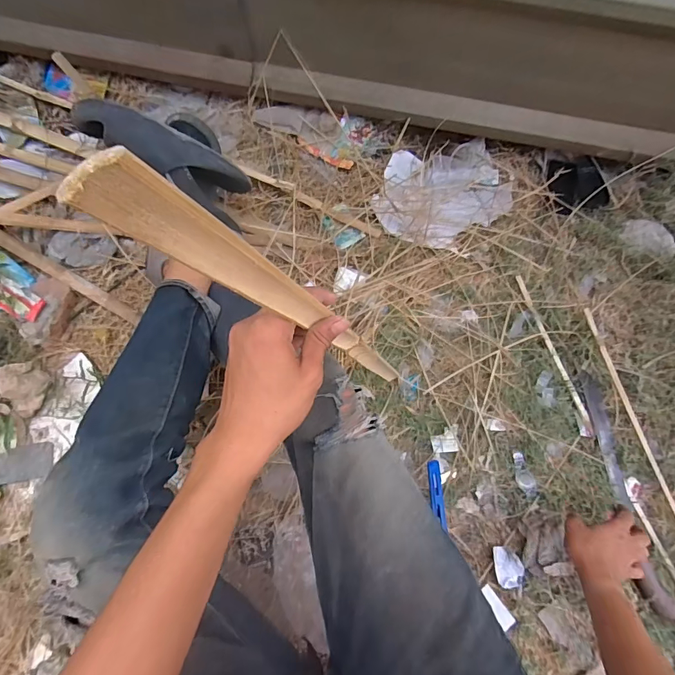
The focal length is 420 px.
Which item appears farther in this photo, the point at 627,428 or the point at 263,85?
the point at 263,85

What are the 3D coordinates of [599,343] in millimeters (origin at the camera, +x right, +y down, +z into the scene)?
(487, 12, 785)

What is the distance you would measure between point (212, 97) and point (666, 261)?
1.02 meters

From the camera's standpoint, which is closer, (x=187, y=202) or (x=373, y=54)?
(x=187, y=202)

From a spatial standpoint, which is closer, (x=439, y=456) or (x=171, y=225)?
(x=171, y=225)

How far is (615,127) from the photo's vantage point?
2.876 ft

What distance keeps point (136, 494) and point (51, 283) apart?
550 mm

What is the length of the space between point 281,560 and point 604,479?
562mm

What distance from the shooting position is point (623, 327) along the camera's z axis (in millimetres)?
815

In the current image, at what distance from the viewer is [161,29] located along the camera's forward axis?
0.87m

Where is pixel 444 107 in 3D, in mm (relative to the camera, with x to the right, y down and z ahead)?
(231, -499, 919)

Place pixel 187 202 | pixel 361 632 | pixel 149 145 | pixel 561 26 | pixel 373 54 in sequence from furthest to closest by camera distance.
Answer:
pixel 373 54
pixel 561 26
pixel 149 145
pixel 361 632
pixel 187 202

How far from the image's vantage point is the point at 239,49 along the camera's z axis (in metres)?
0.84

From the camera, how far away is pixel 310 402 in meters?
0.33

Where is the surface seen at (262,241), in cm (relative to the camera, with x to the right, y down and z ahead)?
(-15.1, -19.3, 85.2)

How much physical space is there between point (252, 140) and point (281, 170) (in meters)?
0.11

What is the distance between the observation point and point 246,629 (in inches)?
17.98

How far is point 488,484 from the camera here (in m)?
0.75

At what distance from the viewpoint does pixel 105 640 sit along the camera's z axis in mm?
255

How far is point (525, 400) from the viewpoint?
29.94 inches

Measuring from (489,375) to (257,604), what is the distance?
1.854ft

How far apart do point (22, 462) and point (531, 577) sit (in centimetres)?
89.0

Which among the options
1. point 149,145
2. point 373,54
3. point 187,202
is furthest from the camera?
point 373,54
